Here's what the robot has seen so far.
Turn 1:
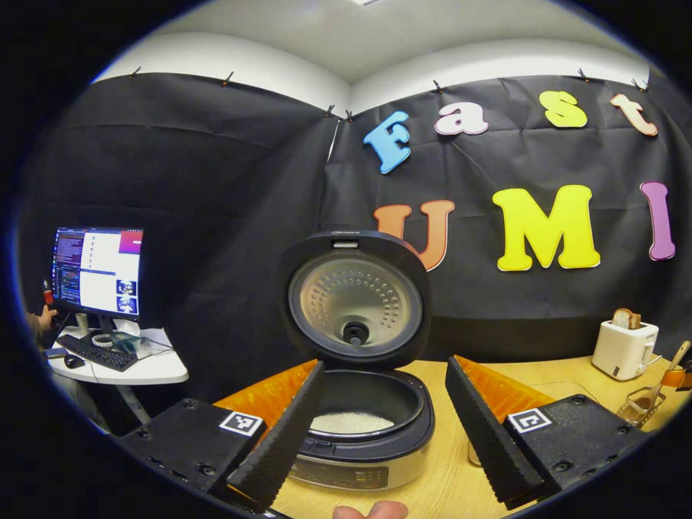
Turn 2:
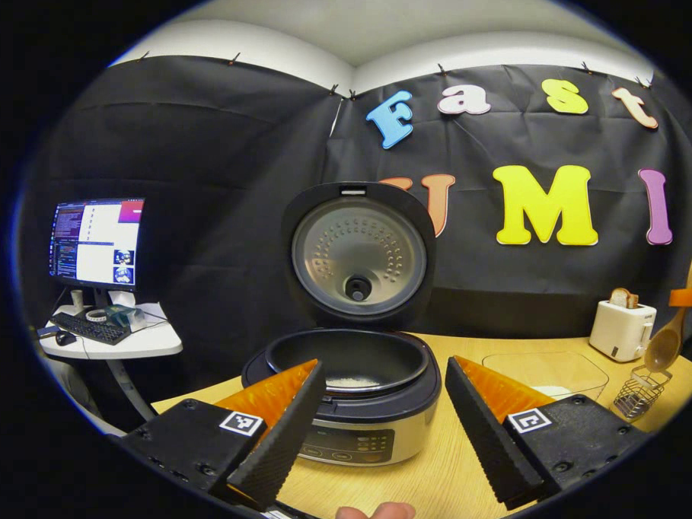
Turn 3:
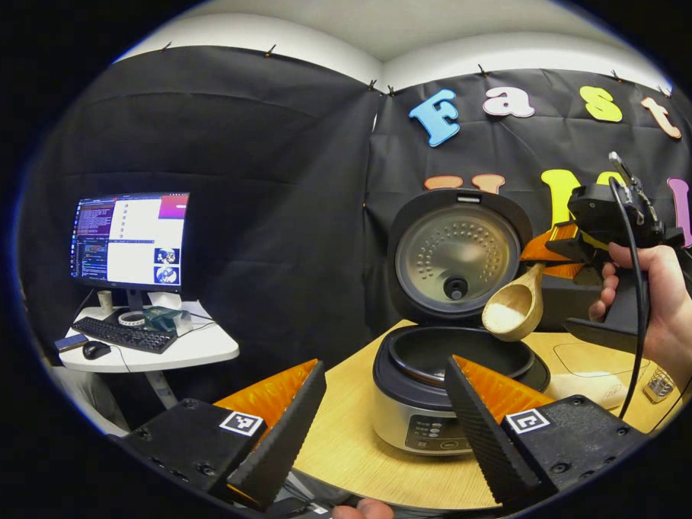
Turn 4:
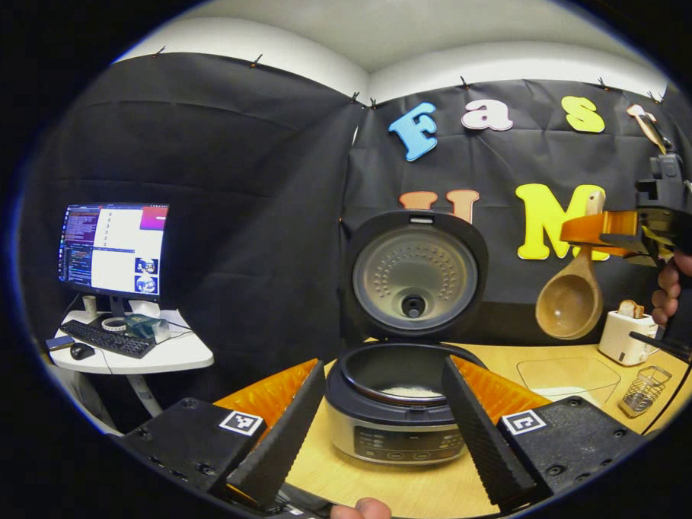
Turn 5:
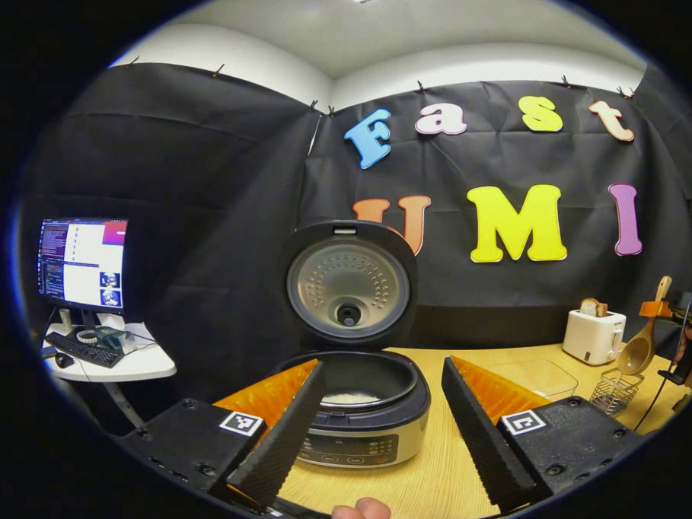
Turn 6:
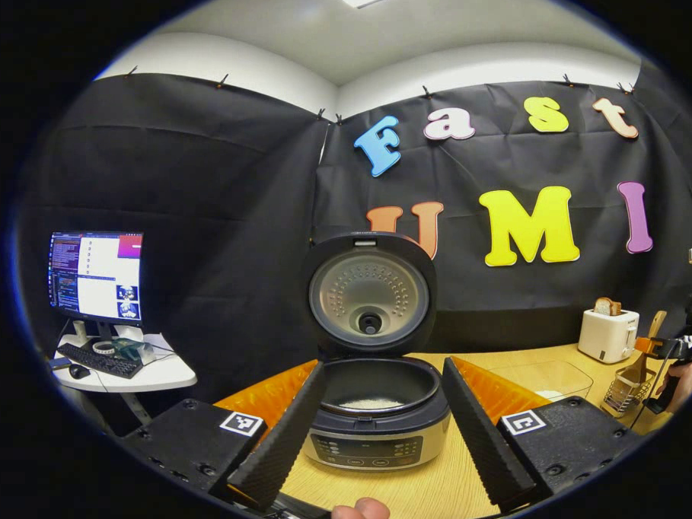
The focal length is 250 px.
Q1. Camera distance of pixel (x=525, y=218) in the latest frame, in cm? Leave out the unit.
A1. 58.8

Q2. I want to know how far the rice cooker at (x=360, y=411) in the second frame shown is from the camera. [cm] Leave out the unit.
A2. 15.1

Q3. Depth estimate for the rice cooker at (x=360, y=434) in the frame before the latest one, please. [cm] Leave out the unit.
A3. 16.4

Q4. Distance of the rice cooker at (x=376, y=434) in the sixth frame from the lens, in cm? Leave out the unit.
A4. 17.1

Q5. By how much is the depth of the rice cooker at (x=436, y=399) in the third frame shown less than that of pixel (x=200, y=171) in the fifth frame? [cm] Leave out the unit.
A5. 55.9

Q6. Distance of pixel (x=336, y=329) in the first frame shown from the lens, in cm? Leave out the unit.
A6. 34.8

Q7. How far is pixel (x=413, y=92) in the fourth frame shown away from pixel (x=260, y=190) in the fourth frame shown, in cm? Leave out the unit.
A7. 101.4

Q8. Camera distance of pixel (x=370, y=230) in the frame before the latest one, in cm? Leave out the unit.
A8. 30.2

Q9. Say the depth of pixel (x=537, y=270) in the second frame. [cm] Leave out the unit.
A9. 52.3

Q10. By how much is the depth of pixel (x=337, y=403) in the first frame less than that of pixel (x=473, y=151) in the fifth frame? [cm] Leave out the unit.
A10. 34.2

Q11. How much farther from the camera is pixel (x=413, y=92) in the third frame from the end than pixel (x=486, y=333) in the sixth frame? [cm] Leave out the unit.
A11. 33.4

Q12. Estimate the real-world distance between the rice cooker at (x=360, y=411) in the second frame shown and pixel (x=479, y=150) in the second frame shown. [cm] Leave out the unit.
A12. 85.3

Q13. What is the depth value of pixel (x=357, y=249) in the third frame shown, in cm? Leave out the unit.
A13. 106.1

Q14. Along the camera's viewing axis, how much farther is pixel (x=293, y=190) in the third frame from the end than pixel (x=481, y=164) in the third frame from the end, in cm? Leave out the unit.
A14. 22.5

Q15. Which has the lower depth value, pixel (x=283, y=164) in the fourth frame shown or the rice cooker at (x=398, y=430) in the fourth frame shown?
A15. rice cooker at (x=398, y=430) in the fourth frame shown

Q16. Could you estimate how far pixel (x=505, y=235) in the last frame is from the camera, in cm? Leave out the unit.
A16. 63.3

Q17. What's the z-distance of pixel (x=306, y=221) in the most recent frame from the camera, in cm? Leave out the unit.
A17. 112.3

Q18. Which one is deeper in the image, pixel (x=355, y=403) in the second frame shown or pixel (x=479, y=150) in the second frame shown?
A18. pixel (x=479, y=150) in the second frame shown

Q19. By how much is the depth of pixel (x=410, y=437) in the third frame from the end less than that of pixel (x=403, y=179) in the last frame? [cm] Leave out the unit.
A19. 74.2

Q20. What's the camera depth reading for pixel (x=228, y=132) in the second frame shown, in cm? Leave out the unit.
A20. 73.9

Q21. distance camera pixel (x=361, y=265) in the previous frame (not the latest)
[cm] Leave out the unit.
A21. 34.1

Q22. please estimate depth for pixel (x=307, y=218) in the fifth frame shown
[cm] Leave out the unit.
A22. 106.6

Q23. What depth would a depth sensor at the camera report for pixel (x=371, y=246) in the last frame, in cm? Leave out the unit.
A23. 31.8

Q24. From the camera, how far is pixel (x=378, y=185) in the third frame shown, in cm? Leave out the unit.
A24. 102.6

